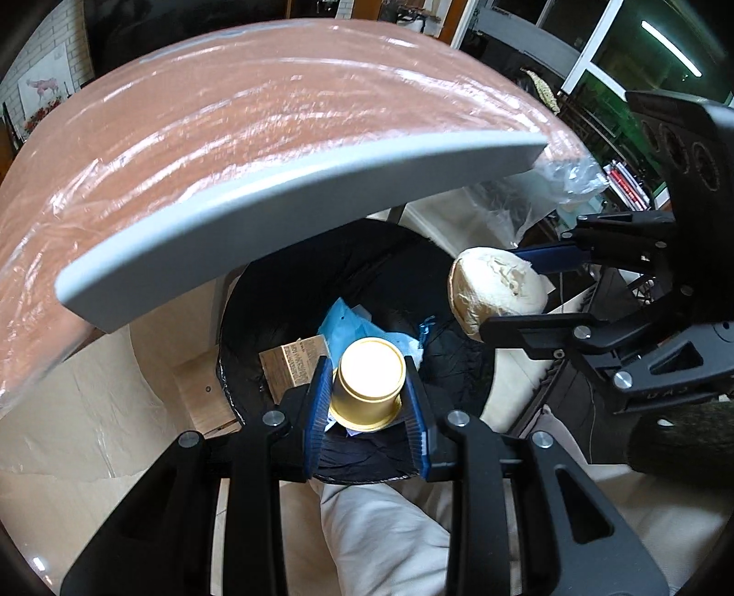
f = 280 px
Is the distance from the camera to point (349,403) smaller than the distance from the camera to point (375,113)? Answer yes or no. Yes
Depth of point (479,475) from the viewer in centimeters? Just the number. 5.4
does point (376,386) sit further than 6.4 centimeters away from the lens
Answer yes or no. Yes
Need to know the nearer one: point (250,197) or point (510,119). point (250,197)
